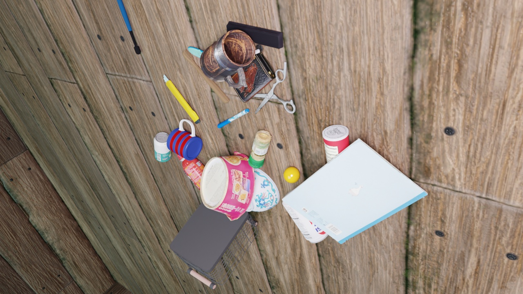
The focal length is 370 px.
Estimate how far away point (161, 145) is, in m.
1.21
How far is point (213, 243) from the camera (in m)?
1.06
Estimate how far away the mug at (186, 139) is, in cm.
110.9
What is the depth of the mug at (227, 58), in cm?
77.9
